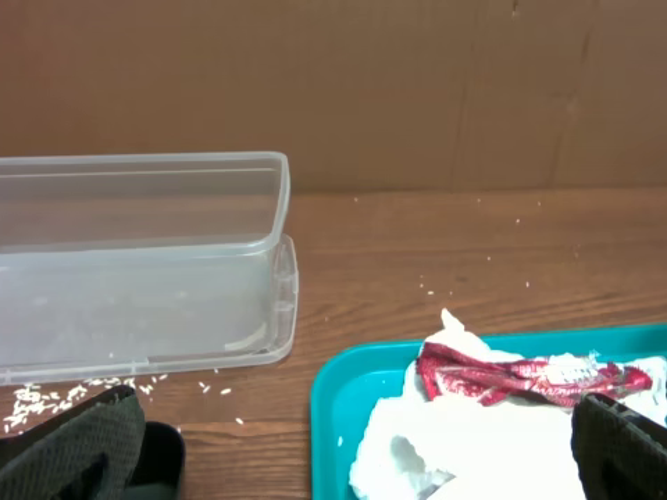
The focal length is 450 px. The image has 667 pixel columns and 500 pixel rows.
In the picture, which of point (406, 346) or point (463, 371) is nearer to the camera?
point (463, 371)

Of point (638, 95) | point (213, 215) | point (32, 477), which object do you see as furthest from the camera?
point (638, 95)

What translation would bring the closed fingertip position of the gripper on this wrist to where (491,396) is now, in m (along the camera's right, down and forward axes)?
(0.093, 0.057, 0.178)

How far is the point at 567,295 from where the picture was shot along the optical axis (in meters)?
0.406

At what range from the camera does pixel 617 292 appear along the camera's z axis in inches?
16.09

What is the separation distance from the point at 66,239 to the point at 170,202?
0.124 m

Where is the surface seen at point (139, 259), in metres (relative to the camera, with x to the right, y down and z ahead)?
(-0.121, 0.006, 0.291)

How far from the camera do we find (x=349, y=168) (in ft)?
1.990

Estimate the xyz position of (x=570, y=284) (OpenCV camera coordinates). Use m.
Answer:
(0.229, 0.033, 0.422)

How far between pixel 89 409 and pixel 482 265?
422 mm

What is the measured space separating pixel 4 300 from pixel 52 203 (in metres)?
0.191

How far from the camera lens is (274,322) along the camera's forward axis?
1.129ft

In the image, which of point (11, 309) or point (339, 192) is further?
point (339, 192)

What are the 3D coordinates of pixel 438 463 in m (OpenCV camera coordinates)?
(0.056, 0.113, 0.234)

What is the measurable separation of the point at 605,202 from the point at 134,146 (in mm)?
620

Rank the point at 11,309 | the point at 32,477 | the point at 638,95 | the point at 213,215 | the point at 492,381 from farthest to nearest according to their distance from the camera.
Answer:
the point at 638,95
the point at 213,215
the point at 11,309
the point at 492,381
the point at 32,477

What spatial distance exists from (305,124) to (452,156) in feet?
0.656

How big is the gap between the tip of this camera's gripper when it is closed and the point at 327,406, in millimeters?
210

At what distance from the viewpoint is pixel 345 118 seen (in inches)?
22.49

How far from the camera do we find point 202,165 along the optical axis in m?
0.439

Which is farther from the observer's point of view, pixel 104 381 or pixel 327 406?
pixel 104 381

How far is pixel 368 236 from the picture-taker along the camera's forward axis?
513 millimetres

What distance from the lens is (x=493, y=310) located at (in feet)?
1.280

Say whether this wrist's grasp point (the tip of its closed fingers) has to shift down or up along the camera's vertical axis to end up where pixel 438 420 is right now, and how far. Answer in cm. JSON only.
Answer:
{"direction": "down", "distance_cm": 6.3}

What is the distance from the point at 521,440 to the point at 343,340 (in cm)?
15.5

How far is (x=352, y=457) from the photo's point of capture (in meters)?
0.265

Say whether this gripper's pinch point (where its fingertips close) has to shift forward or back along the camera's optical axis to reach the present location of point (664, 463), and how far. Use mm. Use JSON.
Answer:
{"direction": "back", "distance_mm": 30}
